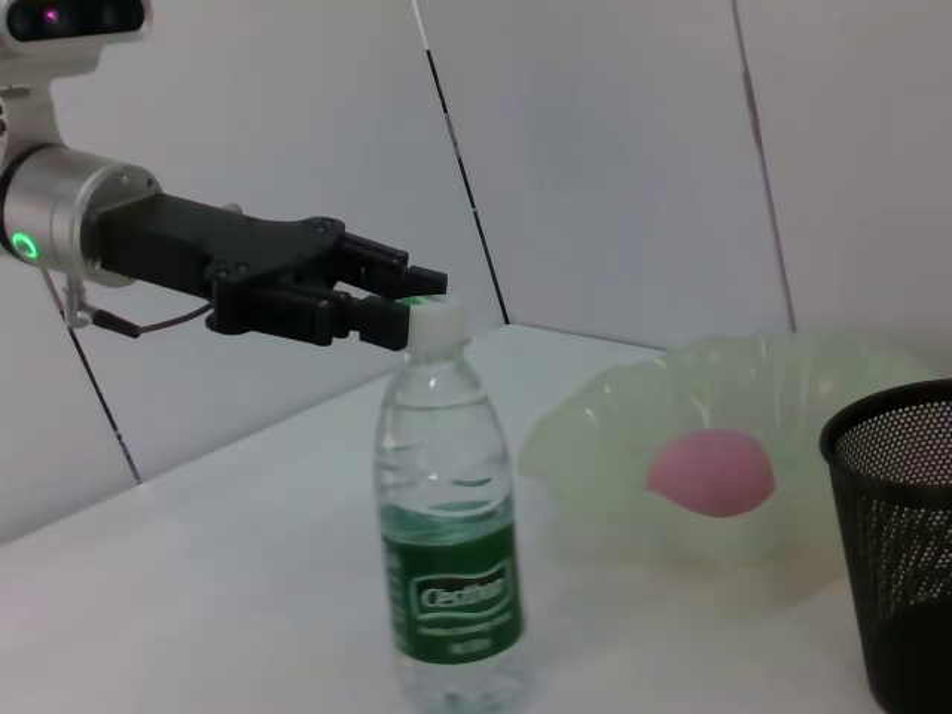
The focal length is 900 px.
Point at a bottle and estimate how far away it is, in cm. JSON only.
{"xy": [444, 472], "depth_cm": 35.3}
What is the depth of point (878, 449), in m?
0.345
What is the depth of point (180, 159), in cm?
81.3
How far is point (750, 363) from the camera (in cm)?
56.1
